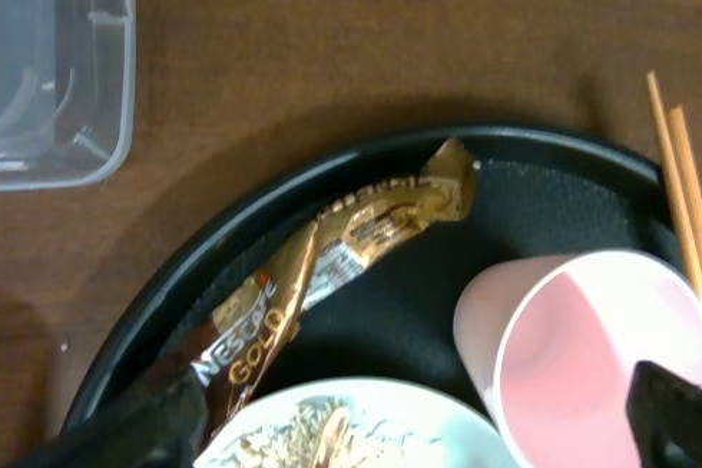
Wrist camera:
Q: how far forward along the approach axis is the pink cup @ 589,352 relative to the finger tips
Report lengths in metres.
A: 0.082
Q: If we only count the gripper's forward direction, how far is the brown wrapper @ 335,245 from the fingertips? Report lengths in metres.
A: 0.101
